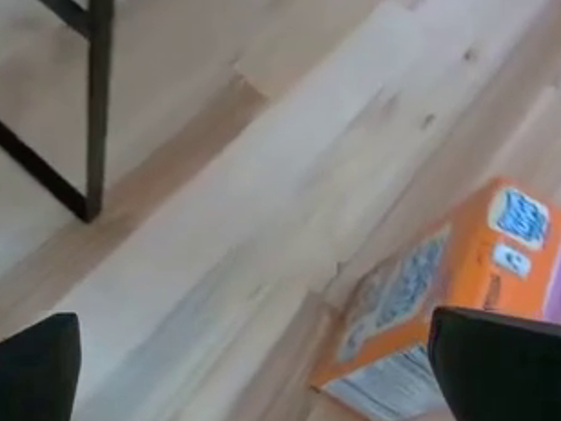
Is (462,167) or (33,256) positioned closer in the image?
(33,256)

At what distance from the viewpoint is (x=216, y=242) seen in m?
0.325

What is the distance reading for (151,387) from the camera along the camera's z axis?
279 mm

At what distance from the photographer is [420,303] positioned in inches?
9.14

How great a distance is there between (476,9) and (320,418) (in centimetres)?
34.4

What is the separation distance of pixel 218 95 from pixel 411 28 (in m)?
0.167

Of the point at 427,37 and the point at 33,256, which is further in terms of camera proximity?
the point at 427,37

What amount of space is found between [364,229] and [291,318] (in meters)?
0.075

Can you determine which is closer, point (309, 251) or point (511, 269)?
point (511, 269)

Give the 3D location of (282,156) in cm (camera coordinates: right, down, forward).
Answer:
(0.0, -3.2, 36.4)

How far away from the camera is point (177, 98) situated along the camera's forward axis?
36.0 cm

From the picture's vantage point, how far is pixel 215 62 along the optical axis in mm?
381

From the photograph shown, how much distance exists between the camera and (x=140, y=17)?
380 millimetres

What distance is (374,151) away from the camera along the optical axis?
0.388 meters

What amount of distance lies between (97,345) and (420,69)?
0.962ft

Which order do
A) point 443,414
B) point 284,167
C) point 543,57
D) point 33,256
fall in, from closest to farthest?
point 33,256 → point 443,414 → point 284,167 → point 543,57

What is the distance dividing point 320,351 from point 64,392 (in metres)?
0.233

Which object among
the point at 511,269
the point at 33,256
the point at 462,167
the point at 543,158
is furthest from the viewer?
the point at 543,158

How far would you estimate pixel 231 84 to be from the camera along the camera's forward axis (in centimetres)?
37.8

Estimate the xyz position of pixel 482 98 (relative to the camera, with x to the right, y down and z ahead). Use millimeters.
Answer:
(139, -78, 439)

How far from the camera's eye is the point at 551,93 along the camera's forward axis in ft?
1.523

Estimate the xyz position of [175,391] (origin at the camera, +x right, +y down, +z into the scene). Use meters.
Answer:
(-0.052, 0.089, 0.282)

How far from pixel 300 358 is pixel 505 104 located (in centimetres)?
25.1
